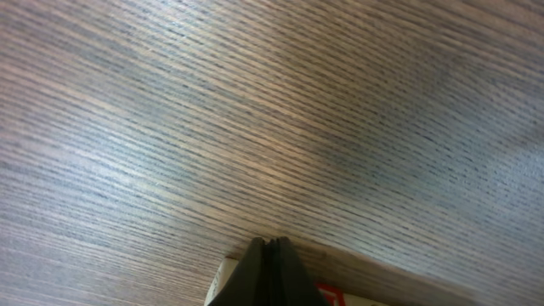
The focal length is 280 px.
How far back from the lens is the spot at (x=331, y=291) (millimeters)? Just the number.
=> 133
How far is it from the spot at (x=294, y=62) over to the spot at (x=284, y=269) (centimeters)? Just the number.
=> 6.5
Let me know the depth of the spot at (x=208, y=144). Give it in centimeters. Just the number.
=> 10.6
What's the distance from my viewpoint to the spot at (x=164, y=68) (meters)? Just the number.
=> 0.095
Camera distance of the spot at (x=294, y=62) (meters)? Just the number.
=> 0.094
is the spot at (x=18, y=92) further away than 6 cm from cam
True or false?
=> true
